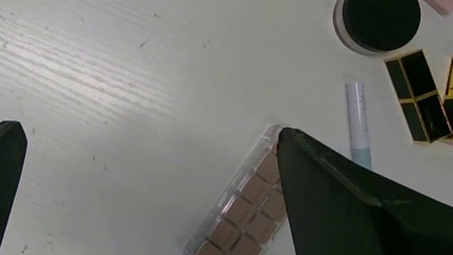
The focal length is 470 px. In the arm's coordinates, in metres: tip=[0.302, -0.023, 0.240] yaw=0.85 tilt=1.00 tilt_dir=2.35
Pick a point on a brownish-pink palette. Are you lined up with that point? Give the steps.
Brownish-pink palette: at (232, 237)
Where the gripper would land if lowered vertically: (128, 137)
Offset right in the image ≈ 0.081 m
Offset up in the image ≈ -0.077 m
Image right, in the arm's axes = (cos(yaw), sin(yaw)) = (cos(0.85), sin(0.85)) = (0.660, 0.751)
Image up, in the arm's axes = (-sin(yaw), cos(yaw)) = (-0.751, 0.660)
Move = offset right × image right + offset up × image up = 0.081 × (0.660, 0.751) + (-0.077) × (-0.751, 0.660) = (0.111, 0.010) m
Target = tip + move = (0.302, -0.023) + (0.111, 0.010) = (0.413, -0.013) m
Distance to move = √(0.111² + 0.010²) = 0.111 m
Lined up (within 0.02 m)? 0.111 ≥ 0.02, so no
